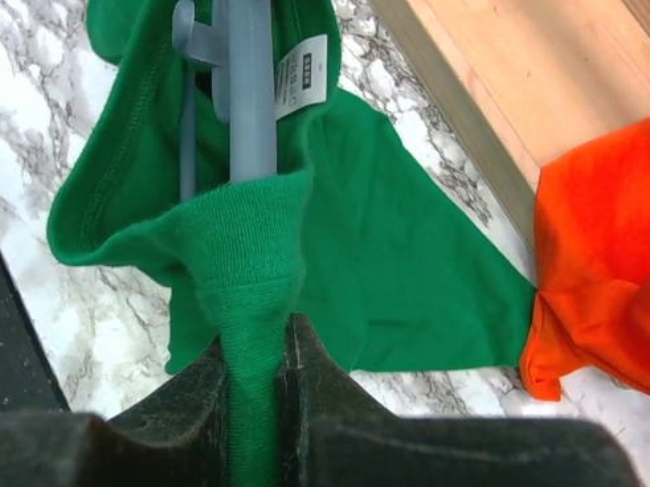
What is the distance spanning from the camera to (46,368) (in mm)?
398

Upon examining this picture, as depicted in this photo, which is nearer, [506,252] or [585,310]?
[585,310]

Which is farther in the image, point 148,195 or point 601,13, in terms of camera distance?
point 601,13

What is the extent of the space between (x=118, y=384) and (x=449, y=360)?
0.873 feet

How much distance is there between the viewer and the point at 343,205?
1.426ft

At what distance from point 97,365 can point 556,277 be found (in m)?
0.367

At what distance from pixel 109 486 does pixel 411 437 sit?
0.063 ft

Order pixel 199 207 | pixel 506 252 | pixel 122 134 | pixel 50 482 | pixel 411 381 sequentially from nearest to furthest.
pixel 50 482, pixel 199 207, pixel 122 134, pixel 411 381, pixel 506 252

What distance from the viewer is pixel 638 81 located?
0.509 metres

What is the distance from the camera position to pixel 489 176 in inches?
18.18

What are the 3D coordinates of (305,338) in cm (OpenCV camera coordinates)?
(-0.5, 2.2, 11.9)

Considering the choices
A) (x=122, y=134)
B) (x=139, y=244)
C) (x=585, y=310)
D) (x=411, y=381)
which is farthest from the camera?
(x=411, y=381)

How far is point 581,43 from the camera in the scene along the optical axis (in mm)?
513

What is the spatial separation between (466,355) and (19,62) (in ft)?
1.549

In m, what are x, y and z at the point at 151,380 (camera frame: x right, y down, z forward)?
(-0.138, 0.109, 0.403)

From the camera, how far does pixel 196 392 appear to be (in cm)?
8.6

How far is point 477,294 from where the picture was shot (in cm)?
43.5

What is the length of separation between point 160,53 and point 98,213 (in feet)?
0.188

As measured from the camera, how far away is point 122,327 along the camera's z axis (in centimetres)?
41.1

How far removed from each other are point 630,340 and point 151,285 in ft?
1.152

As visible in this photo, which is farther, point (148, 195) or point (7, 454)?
point (148, 195)

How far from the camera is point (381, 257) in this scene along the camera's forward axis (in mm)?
439

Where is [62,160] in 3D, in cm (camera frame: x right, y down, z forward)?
(-22.9, -7.2, 44.1)
